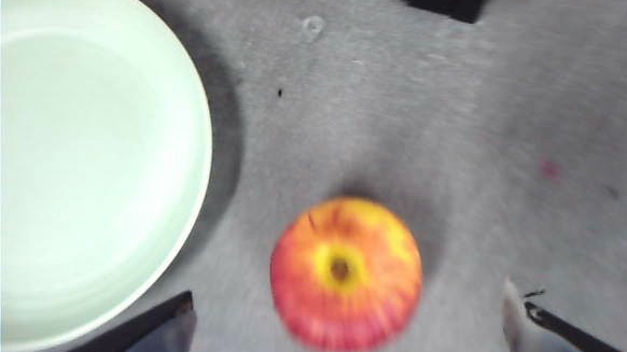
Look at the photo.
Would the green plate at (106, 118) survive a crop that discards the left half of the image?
no
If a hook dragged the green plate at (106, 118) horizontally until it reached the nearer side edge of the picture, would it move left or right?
left
